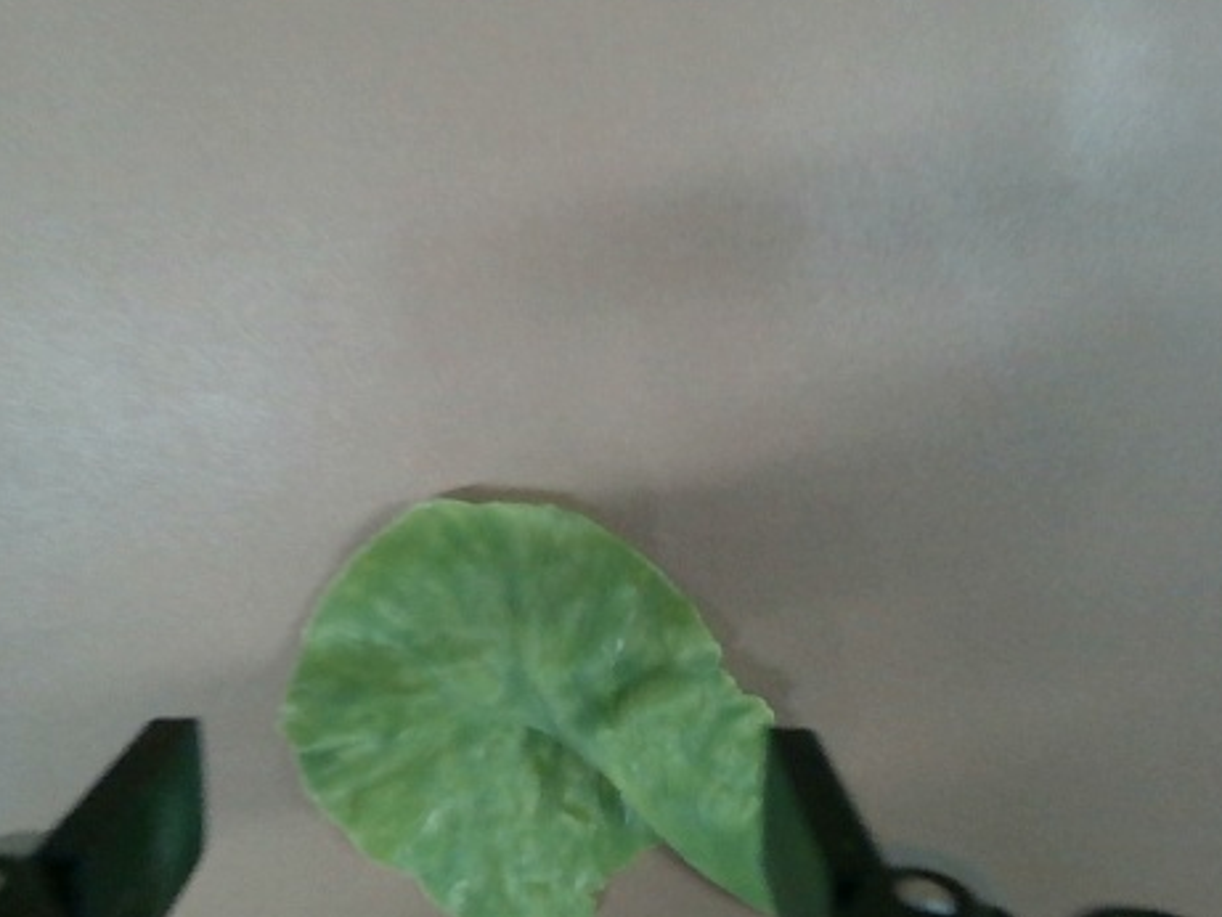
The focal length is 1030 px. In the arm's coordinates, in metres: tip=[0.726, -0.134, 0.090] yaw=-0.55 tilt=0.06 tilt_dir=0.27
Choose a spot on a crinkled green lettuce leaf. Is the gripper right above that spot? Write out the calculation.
Crinkled green lettuce leaf: pixel (515, 708)
Where the gripper would land: (492, 639)
Gap right in the image: about 0.005 m
Gap up in the image: about -0.017 m
Image right, in the arm's axes = (cos(yaw), sin(yaw)) = (cos(-0.55), sin(-0.55)) = (0.853, -0.523)
Image up, in the arm's axes = (-sin(yaw), cos(yaw)) = (0.523, 0.853)
Move = gap right * image right + gap up * image up = 0.005 * (0.853, -0.523) + (-0.017) * (0.523, 0.853) = (-0.005, -0.017) m
Target = tip + move = (0.726, -0.134) + (-0.005, -0.017) = (0.721, -0.151) m
Distance to move = sqrt((-0.005)^2 + (-0.017)^2) = 0.018 m
Lined up (within 0.02 m)? 0.018 < 0.02, so yes
